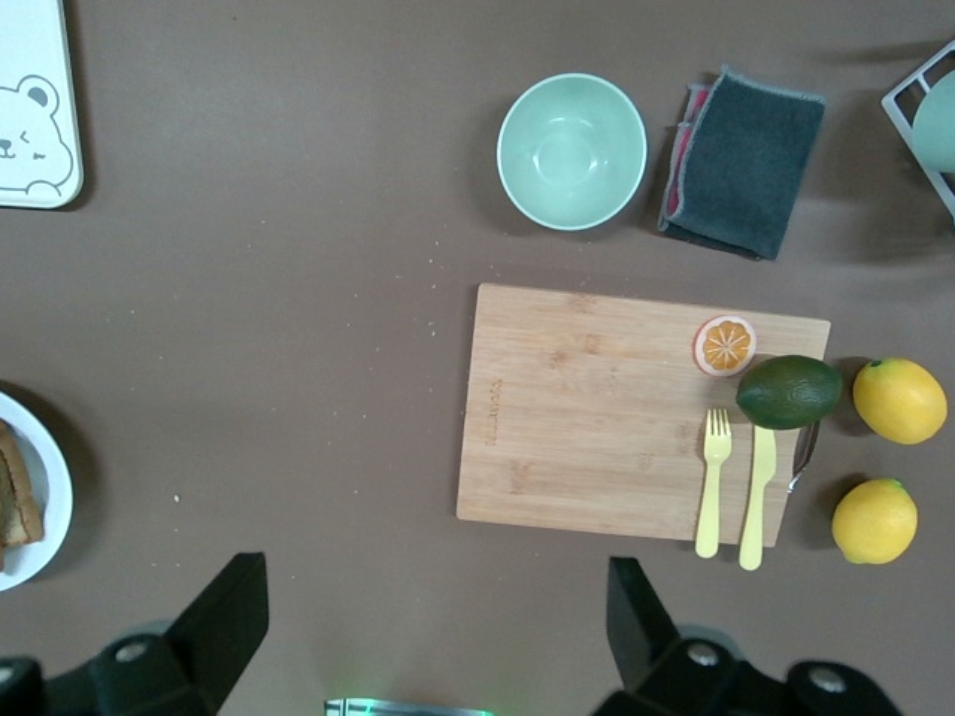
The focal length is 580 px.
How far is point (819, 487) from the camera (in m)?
0.58
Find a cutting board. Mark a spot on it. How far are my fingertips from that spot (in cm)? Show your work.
Where the fingertips would meet: at (443, 570), depth ≈ 16.4 cm
Cutting board: at (597, 416), depth ≈ 55.5 cm
Forward = object depth - fingertip depth = 55.5 - 16.4 = 39.1 cm
Right of the fingertips ≈ 12.3 cm
Down from the fingertips ≈ -0.6 cm
Distance = √(forward² + right² + down²) = √(39.1² + 12.3² + (-0.6)²) = 41.0 cm
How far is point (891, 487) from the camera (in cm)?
54.8
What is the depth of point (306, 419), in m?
0.58
